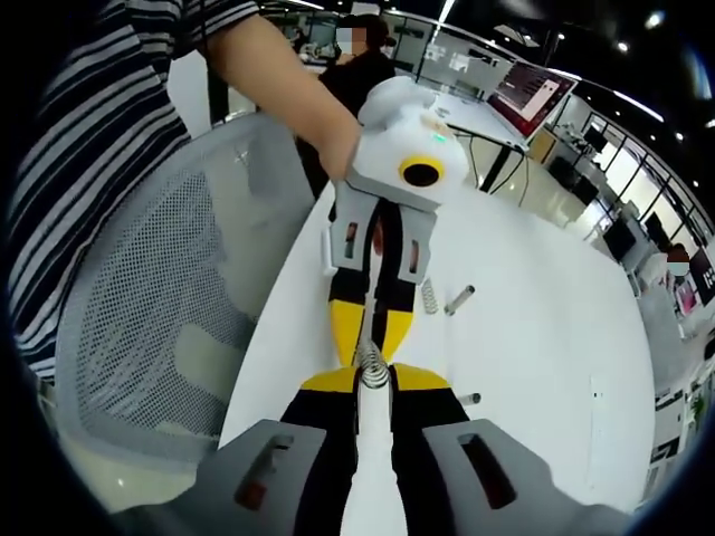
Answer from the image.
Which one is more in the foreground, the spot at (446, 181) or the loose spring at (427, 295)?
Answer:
spot at (446, 181)
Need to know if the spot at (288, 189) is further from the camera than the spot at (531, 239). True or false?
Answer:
false
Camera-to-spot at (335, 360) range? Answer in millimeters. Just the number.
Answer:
236
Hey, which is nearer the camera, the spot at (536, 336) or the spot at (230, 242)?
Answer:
spot at (230, 242)
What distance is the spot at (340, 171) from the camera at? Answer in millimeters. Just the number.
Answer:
190
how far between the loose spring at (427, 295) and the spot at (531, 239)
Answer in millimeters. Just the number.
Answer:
357
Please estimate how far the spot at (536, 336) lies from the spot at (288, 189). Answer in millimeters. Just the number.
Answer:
455
